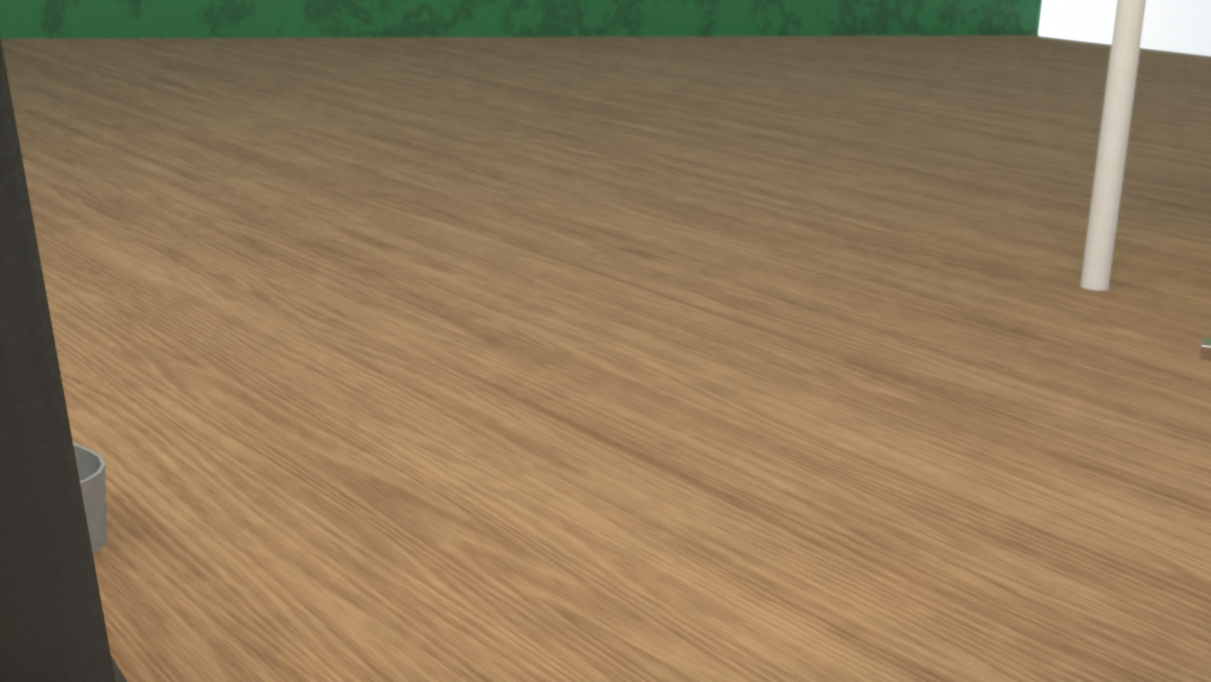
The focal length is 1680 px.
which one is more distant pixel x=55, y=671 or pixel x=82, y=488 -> pixel x=82, y=488
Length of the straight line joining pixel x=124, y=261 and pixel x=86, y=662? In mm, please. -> about 1274 millimetres
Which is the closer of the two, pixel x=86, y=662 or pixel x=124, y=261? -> pixel x=86, y=662
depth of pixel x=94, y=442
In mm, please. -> about 1095 millimetres
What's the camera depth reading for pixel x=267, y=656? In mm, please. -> about 807 millimetres
